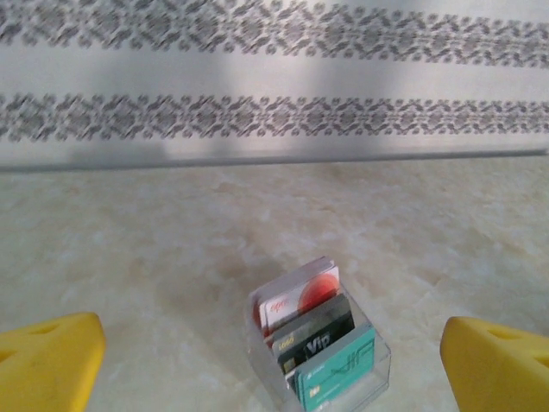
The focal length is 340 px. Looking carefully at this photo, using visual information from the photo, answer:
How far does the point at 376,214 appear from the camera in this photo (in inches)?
20.32

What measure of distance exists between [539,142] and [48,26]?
91.7 centimetres

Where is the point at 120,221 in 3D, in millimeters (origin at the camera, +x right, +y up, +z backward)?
(-203, -20, -442)

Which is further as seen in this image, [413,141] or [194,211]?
[413,141]

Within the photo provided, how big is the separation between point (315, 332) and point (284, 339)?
0.033m

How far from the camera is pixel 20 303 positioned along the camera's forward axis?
1.127 feet

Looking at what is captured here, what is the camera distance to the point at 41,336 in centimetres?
7.5

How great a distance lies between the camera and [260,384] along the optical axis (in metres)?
0.317

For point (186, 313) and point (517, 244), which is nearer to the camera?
point (186, 313)

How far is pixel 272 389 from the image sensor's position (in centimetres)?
30.9

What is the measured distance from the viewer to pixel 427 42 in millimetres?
526

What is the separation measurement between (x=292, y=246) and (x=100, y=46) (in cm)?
35.3

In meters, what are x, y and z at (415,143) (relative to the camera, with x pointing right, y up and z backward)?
(0.273, 0.120, -0.660)

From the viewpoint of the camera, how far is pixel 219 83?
19.33 inches

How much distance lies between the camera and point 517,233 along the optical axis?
1.726 feet

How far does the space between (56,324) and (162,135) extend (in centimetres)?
47.8

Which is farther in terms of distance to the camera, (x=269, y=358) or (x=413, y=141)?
(x=413, y=141)

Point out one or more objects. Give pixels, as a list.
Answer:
- clear box (318, 345)
